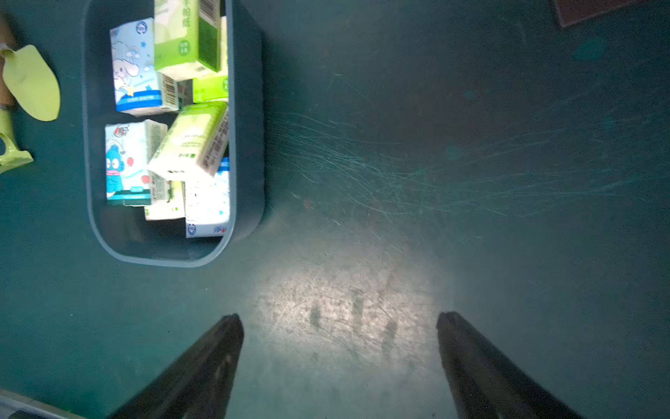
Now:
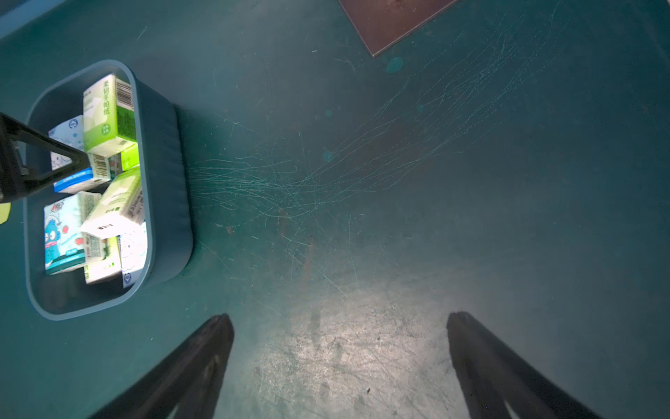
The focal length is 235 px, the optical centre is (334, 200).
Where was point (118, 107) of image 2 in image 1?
[200, 19]
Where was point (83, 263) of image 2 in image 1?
[148, 204]
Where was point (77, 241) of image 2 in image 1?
[143, 179]
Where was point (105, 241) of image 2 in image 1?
[169, 182]
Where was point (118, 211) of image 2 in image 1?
[194, 158]
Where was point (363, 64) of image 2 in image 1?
[539, 34]
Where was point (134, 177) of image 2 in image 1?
[209, 117]
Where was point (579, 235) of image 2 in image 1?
out of view
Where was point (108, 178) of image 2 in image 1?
[176, 108]
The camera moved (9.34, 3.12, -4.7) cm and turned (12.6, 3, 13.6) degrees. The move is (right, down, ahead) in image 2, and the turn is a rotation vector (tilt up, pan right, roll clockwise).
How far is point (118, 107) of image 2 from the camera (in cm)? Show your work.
Match in image 1: (200, 19)
Lens distortion: small, but non-square pixels can throw off triangulation
Depth ≈ 26.9 cm
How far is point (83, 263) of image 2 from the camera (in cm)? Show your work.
Match in image 1: (148, 204)
Lens distortion: small
With the camera's turn undone = (148, 204) rotated by (-12.6, -3, -13.6) degrees = (130, 308)
Shift in x = 130 − 83 = 47 px
Pixels from centre = 130 − 334 = -204 px
Depth = (focal length × move right − pixels from centre × move ahead) / shift = (235 × 9.34 − (-204) × (-4.7)) / 47 = (2194.9 − 958.8) / 47 = 1236.1 / 47 = 26.3 cm
